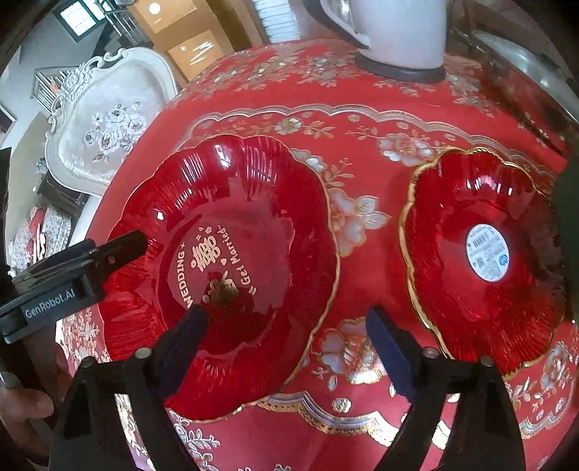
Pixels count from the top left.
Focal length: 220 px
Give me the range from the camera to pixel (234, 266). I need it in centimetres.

~16.5 cm.

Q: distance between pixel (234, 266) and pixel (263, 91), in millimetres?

~246 mm.

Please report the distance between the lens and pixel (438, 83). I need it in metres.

~0.183 m.

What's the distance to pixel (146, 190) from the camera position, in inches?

~6.8 in.

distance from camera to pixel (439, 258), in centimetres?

~12.3 cm.

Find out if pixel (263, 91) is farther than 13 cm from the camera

Yep.

